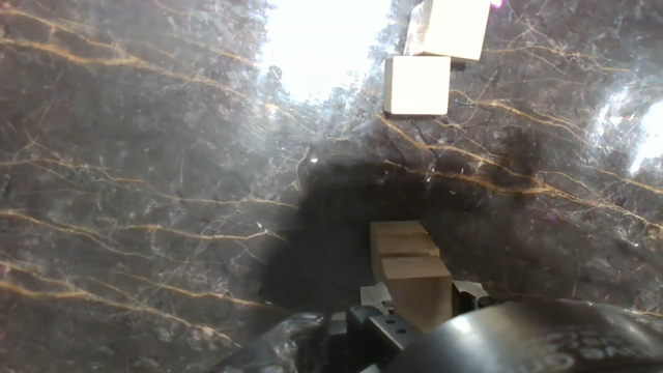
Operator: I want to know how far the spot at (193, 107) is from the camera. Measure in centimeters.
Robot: It's 27.3 cm away.
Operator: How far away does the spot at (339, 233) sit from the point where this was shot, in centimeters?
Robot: I'd say 29.1 cm.
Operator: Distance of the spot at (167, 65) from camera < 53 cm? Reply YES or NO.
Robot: YES
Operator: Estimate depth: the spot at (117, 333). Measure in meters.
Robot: Somewhere near 0.298 m.
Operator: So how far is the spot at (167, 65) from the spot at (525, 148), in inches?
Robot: I get 8.5 in.
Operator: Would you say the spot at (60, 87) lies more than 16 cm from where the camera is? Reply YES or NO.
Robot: YES
